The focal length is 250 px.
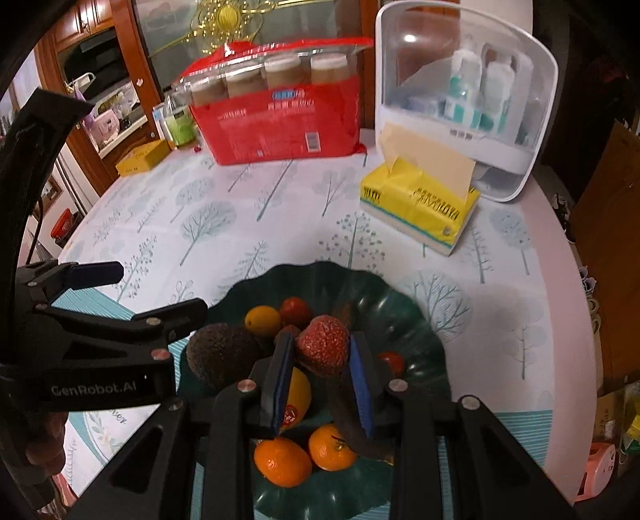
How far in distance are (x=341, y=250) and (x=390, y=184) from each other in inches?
3.80

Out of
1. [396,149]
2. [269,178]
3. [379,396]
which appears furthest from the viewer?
[269,178]

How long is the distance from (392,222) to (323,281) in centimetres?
12.2

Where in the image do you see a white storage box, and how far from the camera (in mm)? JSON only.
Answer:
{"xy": [464, 100], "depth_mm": 226}

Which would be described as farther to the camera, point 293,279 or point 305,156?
point 305,156

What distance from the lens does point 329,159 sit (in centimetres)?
39.2

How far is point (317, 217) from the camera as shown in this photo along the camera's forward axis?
314mm

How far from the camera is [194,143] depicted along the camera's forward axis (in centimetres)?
51.3

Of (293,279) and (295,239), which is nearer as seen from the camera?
(293,279)

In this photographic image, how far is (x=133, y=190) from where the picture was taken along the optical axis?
45.3 cm

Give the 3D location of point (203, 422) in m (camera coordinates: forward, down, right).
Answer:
(0.063, 0.048, -0.039)

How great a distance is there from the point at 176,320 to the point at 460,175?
1.038 feet

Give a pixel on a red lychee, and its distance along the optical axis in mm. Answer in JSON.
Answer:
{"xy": [323, 346], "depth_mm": 114}

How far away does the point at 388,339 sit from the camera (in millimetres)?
206

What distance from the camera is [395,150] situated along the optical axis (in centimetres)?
25.7

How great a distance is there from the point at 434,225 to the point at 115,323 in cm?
28.0

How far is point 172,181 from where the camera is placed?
0.430m

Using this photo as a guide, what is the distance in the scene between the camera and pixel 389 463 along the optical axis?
0.140 m

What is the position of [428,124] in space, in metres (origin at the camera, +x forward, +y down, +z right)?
(0.248, -0.192, 0.138)

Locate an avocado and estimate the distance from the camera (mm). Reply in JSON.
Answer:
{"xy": [220, 355], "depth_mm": 164}

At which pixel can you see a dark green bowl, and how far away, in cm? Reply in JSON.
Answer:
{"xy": [416, 320], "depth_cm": 19.9}

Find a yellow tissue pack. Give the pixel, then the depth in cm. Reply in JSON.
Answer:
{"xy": [420, 204], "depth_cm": 24.3}
